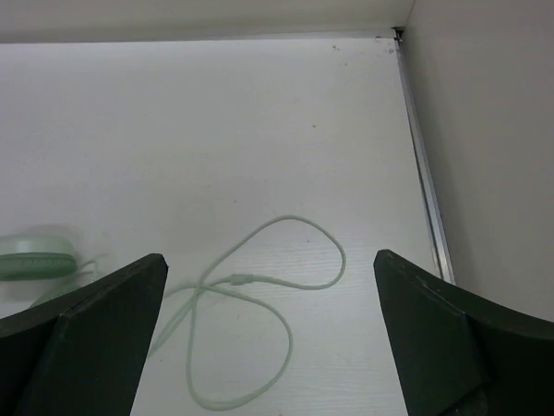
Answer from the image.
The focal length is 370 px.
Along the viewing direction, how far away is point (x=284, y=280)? Around 50.3 cm
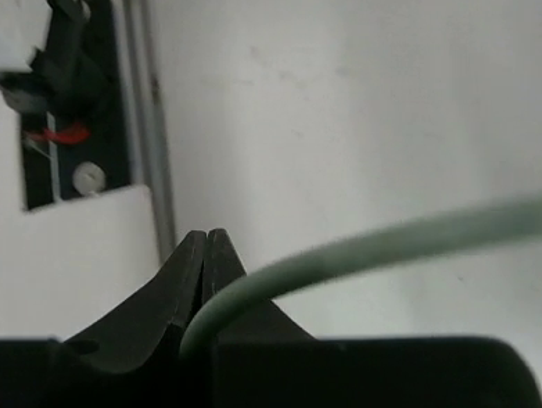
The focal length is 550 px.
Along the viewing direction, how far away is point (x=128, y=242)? Around 46.7 cm
